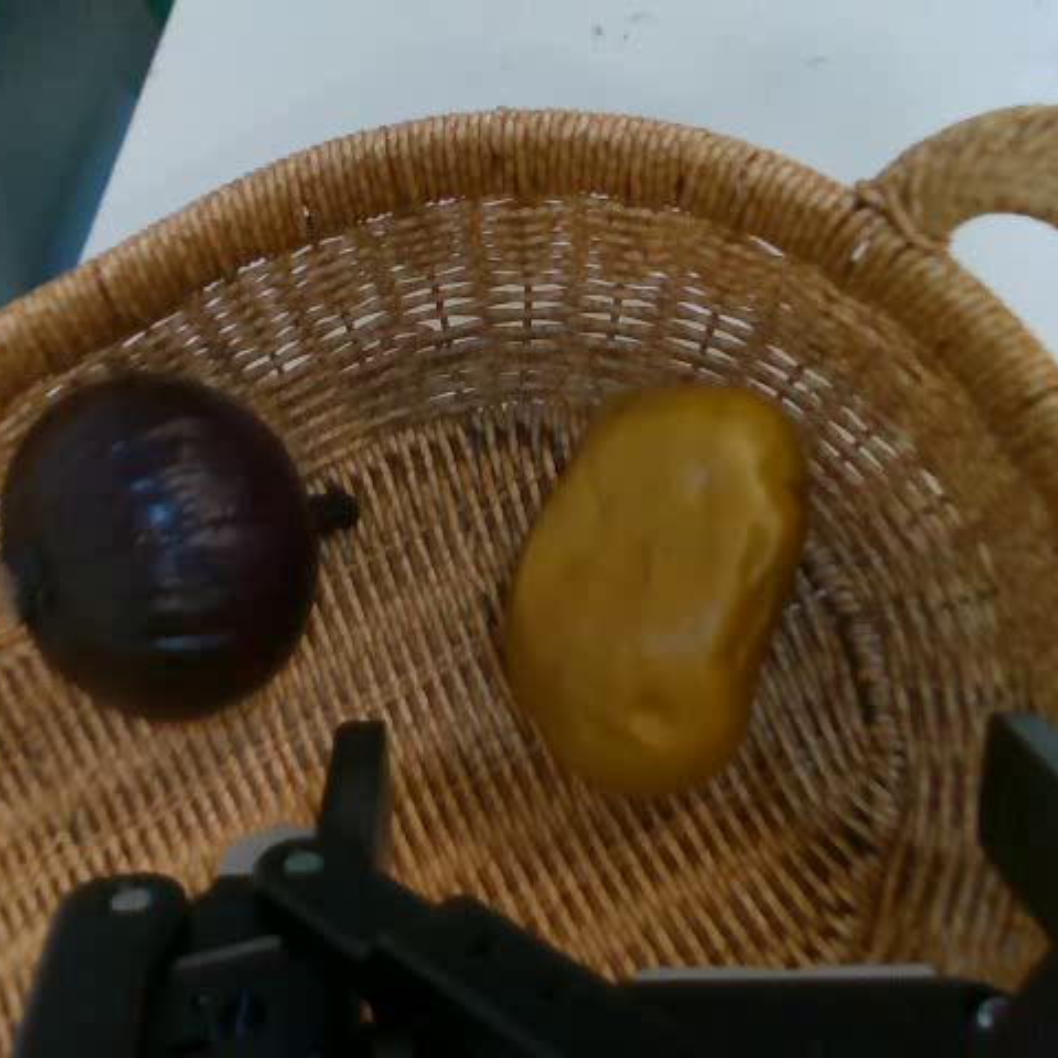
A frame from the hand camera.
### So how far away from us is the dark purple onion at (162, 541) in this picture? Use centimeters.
approximately 28.5 cm

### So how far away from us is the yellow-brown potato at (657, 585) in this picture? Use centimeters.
approximately 27.9 cm

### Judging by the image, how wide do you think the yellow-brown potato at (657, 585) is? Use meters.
approximately 0.056 m

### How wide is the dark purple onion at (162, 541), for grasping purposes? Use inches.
approximately 3.0 in

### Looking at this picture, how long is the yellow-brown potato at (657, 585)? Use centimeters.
approximately 9.1 cm

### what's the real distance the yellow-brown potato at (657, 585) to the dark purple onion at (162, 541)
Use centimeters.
approximately 10.5 cm

